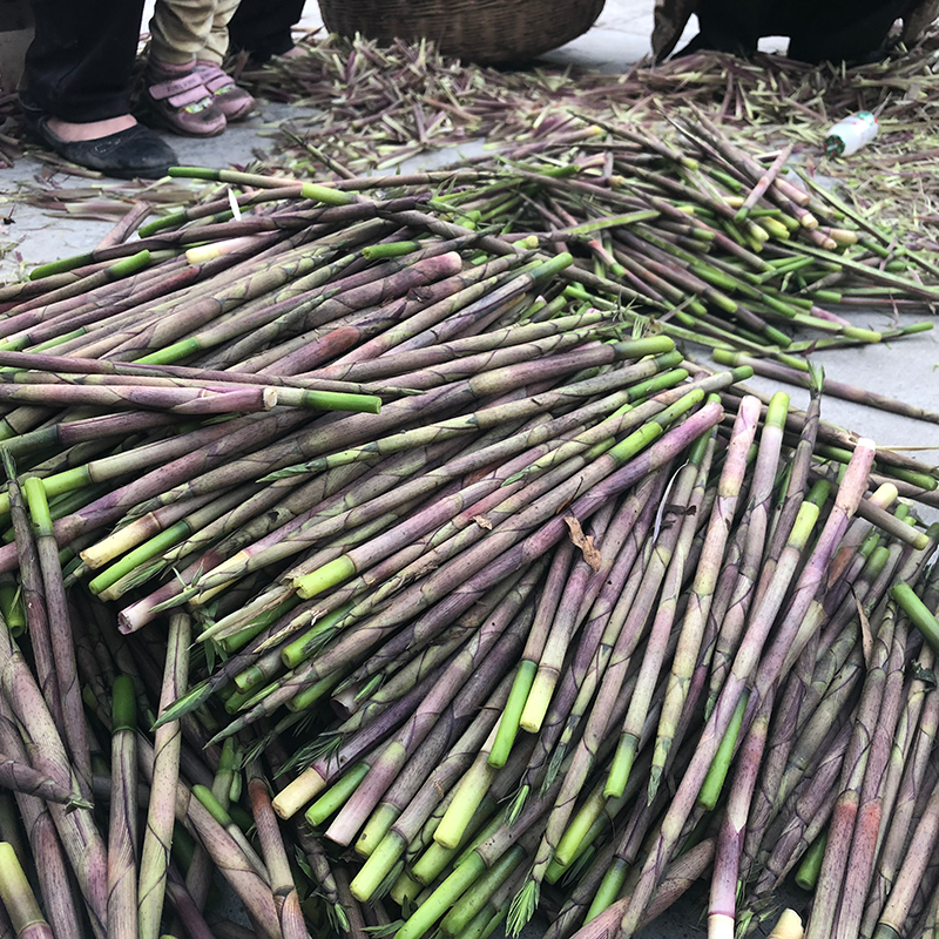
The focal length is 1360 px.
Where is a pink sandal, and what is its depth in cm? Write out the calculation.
Pixel: (183, 101)
Opposite edges: (149, 69), (217, 134)
Size in the image = √((217 − 149)² + (134 − 69)²) = 94 px
Physical size ≈ 14.0 cm
Distance = focal length × physical size ÷ size in the image = 1360 × 14.0 ÷ 94 = 202.6 cm
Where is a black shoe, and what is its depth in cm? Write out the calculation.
Pixel: (107, 149)
Opposite edges: (27, 128), (175, 164)
Size in the image = √((175 − 27)² + (164 − 128)²) = 152 px
Physical size ≈ 21.1 cm
Distance = focal length × physical size ÷ size in the image = 1360 × 21.1 ÷ 152 = 188.8 cm
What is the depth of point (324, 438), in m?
1.160
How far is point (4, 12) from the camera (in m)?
1.932
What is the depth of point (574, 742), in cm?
112.1
